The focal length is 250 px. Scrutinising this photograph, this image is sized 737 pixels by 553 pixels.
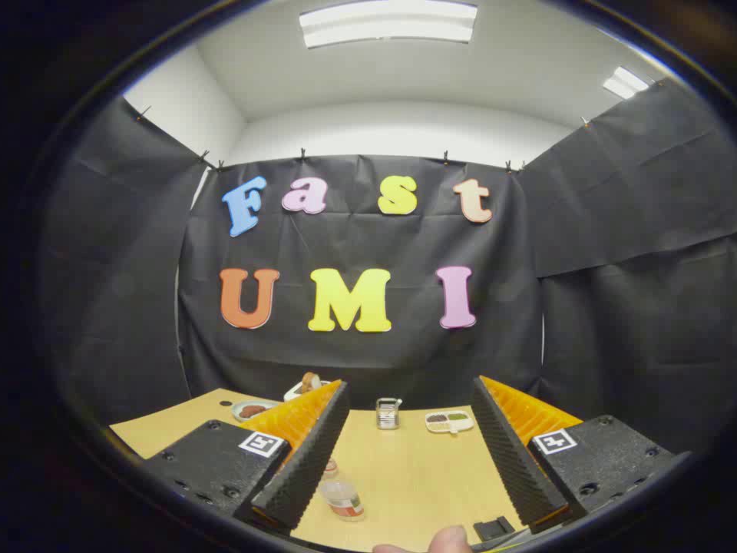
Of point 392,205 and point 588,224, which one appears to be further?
point 392,205

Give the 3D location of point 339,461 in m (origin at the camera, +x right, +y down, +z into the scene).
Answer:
(-0.101, 0.534, 0.473)

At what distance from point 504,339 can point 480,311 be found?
18.6cm

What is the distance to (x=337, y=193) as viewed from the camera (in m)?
1.258

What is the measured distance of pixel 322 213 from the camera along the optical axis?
1217mm

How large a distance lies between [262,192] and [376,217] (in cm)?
71.9

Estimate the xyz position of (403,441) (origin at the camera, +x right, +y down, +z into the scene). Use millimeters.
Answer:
(78, 543, 573)

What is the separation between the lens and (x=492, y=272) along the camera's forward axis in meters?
1.059

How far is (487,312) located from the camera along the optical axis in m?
1.004

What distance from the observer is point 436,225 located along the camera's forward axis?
115.6 centimetres

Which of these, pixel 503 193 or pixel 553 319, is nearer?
pixel 553 319

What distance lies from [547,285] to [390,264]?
29.52 inches

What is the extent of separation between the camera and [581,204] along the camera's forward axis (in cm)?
73.4

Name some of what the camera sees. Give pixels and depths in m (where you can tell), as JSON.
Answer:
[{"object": "pale wooden tabletop", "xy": [416, 468], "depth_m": 0.426}, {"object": "ceiling light panel", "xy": [388, 21]}]

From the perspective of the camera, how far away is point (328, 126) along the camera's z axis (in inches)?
65.48

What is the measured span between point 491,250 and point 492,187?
0.487 meters

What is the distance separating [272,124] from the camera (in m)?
1.773

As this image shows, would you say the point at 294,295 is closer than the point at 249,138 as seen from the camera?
Yes
